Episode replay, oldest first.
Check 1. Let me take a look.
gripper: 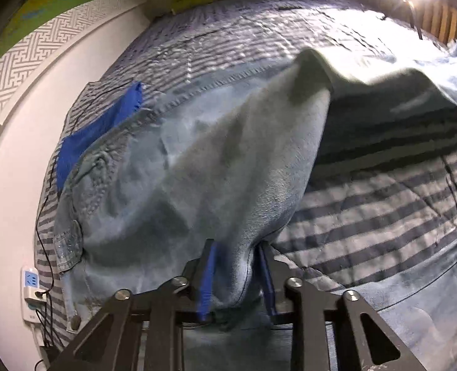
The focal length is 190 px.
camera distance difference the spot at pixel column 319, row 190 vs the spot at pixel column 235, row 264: 2.5 cm
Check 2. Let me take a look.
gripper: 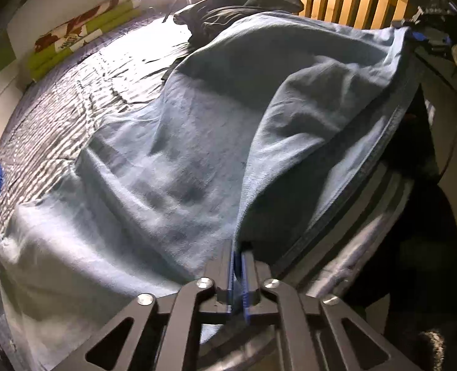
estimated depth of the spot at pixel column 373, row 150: 11.2 cm
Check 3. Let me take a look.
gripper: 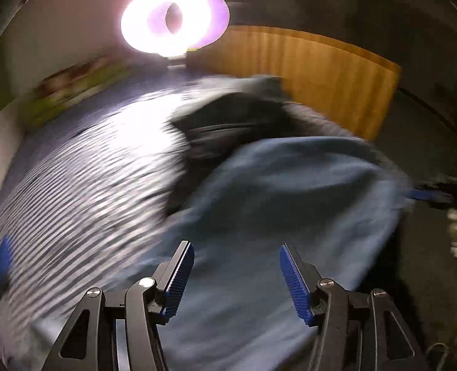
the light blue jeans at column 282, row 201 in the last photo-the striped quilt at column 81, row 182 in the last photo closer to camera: the light blue jeans
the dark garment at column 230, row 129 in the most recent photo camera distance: 34.5 cm
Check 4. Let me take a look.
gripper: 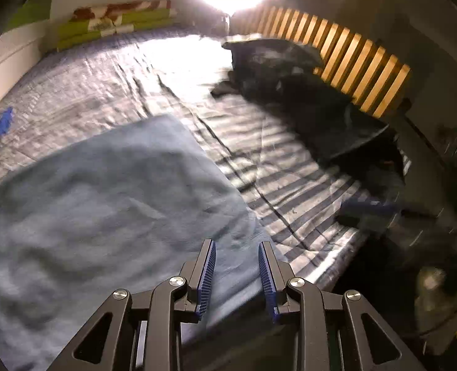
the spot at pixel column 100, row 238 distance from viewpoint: 12.7 cm
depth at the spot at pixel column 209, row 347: 10.4 cm
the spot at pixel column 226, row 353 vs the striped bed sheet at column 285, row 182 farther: the striped bed sheet at column 285, row 182
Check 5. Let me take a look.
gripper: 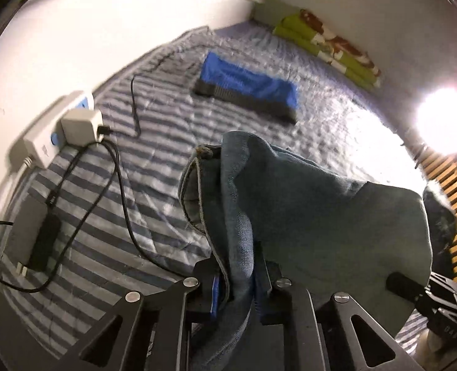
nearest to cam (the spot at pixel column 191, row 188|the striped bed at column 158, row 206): the spot at pixel column 191, row 188
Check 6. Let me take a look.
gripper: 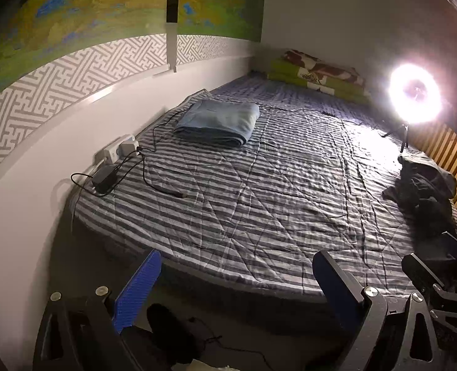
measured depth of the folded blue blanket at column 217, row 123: 58.9 cm
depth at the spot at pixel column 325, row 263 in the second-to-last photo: 14.0 cm
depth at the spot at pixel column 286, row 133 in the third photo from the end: 29.4 cm
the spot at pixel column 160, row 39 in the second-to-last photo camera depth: 36.3 cm
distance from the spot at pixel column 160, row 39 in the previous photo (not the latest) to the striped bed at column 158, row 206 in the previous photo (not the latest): 45.2 cm
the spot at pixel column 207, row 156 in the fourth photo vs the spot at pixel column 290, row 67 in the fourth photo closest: the spot at pixel column 207, row 156 in the fourth photo
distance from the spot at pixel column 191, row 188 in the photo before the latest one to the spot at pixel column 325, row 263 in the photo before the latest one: 12.7 cm
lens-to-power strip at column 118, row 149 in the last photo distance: 51.3 cm
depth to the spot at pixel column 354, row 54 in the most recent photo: 129.5 cm
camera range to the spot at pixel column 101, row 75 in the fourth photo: 34.5 cm
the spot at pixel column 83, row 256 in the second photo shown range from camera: 11.3 cm
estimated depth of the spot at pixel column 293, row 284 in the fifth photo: 7.0 cm
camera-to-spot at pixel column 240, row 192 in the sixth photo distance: 42.7 cm
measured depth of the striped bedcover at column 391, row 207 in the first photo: 9.7 cm
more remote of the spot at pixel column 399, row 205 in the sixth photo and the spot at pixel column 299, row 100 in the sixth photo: the spot at pixel column 299, row 100 in the sixth photo
